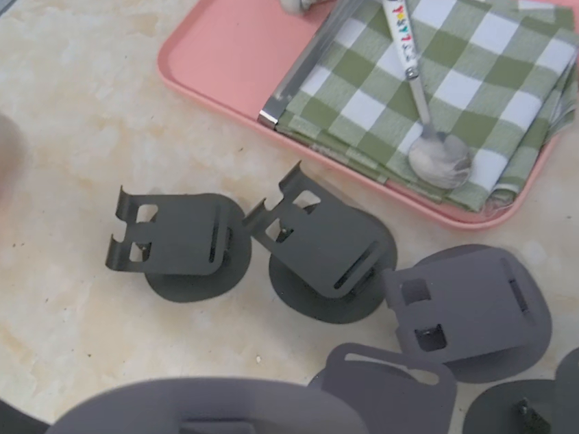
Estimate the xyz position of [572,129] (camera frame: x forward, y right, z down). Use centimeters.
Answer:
(35.7, 19.0, -5.2)

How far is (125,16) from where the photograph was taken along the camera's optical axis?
0.45 m

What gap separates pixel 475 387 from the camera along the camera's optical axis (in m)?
0.28

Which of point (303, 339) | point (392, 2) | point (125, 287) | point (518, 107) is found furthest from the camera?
point (392, 2)

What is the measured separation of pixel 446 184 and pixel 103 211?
251 mm

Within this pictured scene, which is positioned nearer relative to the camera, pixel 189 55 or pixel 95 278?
pixel 95 278

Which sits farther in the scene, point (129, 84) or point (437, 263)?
point (129, 84)

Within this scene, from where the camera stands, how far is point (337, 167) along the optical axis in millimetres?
342

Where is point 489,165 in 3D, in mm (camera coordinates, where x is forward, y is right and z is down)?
(329, 127, -28)

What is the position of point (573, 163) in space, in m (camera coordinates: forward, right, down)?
(0.345, 0.186, -0.029)

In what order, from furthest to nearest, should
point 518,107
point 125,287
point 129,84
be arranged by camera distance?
1. point 129,84
2. point 518,107
3. point 125,287

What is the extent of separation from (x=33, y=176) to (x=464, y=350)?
347 millimetres

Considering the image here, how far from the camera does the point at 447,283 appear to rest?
294mm

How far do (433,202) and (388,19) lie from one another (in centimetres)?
14.0

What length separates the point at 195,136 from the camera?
380 mm

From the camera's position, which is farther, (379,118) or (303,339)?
(379,118)

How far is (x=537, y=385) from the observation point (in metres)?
0.28

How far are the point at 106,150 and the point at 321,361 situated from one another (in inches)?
9.42

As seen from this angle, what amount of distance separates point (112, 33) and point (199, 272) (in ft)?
0.86

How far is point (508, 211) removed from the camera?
0.32 metres

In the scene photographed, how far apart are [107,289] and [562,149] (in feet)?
1.08

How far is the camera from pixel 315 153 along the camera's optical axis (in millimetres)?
349

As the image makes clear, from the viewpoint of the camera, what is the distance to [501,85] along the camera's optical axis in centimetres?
35.8
